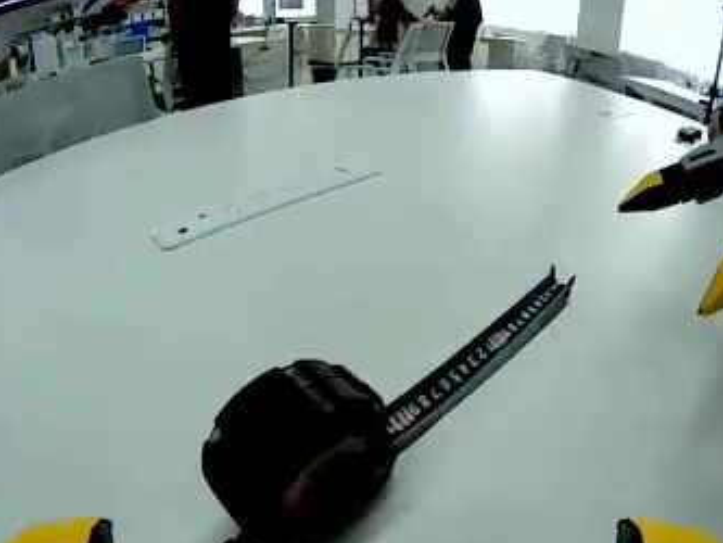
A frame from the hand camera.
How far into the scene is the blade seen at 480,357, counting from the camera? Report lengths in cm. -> About 30.0 cm
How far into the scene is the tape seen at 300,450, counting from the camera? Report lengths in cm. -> About 16.4 cm
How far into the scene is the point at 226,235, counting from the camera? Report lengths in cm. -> About 46.6 cm
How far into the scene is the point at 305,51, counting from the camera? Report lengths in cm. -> About 383.4 cm
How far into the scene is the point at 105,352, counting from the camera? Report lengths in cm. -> About 31.5 cm
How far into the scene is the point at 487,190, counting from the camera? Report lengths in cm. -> About 57.6 cm
